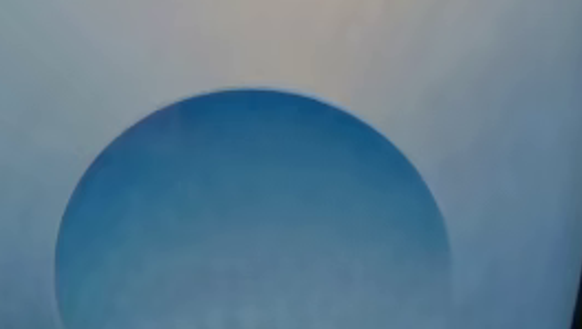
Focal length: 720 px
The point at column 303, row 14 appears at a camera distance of 0.072 m.
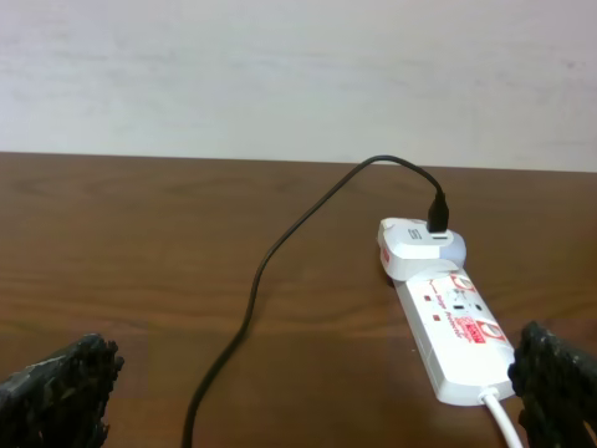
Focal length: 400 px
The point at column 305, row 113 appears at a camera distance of 0.585 m.
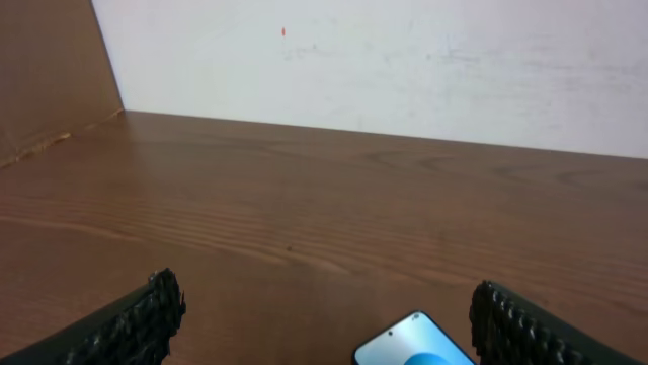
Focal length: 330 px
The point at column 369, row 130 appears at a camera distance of 0.611 m.
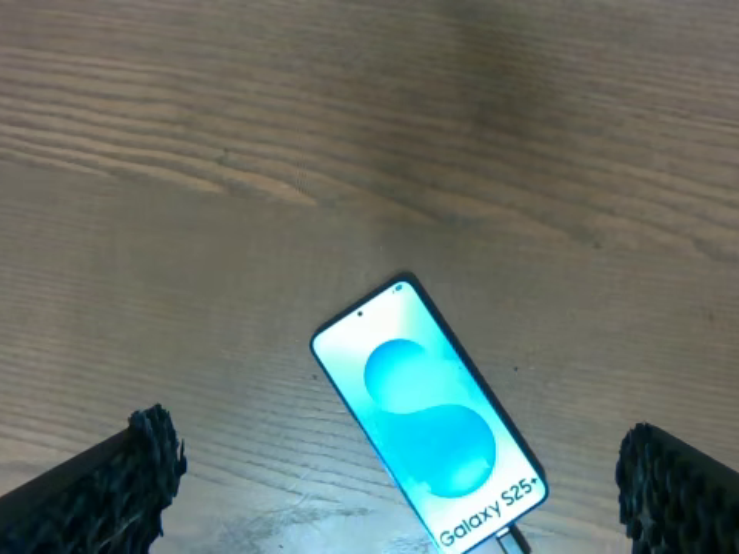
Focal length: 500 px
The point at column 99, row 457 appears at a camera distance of 0.082 m.
